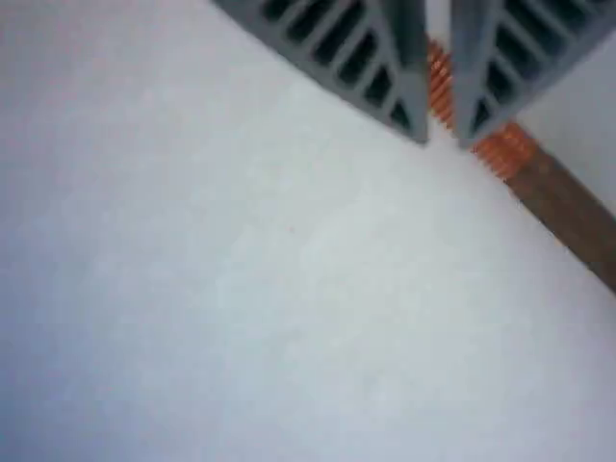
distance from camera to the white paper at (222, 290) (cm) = 16.7
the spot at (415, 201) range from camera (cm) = 18.2
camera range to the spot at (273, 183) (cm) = 18.2
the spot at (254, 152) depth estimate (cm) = 18.6
